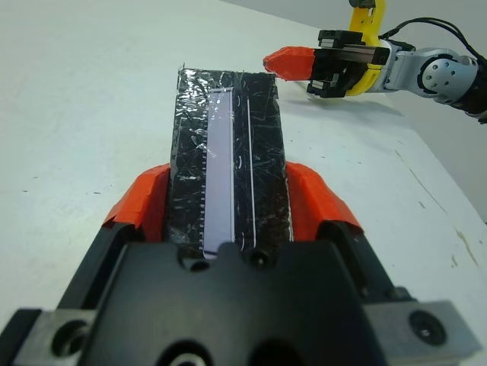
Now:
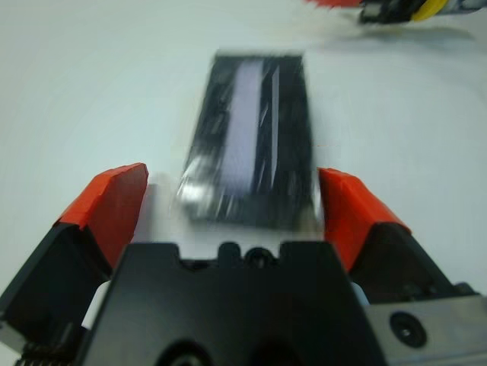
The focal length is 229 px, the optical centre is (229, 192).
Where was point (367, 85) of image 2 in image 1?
[312, 143]
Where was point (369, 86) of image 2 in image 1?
[313, 144]
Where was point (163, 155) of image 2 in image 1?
hidden
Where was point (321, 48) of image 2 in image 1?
hidden
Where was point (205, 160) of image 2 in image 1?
moved
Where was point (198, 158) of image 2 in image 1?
moved
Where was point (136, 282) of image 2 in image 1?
on the gripper
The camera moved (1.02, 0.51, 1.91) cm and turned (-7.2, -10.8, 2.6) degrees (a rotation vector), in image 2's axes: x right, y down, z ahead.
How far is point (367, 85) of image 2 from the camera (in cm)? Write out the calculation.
In image 1: (312, 143)
Lens distortion: small
With the camera's turn undone = (312, 143) rotated by (7.2, 10.8, -2.6) degrees = (366, 100)
Shift in y = 100 - 85 = 15 px
Pixels from centre = 100 - 192 = -92 px
Depth = (focal length × move down - pixels from centre × move ahead) / shift = (229 × 0.51 - (-92) × 1.91) / 15 = (116.79 - (-175.72)) / 15 = 292.51 / 15 = 19.5 cm
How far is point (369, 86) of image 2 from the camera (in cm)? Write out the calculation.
In image 1: (313, 144)
Lens distortion: small
With the camera's turn undone = (313, 144) rotated by (7.2, 10.8, -2.6) degrees = (368, 101)
Shift in y = 101 - 86 = 15 px
Pixels from centre = 101 - 192 = -91 px
Depth = (focal length × move down - pixels from centre × move ahead) / shift = (229 × 0.51 - (-91) × 1.91) / 15 = (116.79 - (-173.81)) / 15 = 290.6 / 15 = 19.4 cm
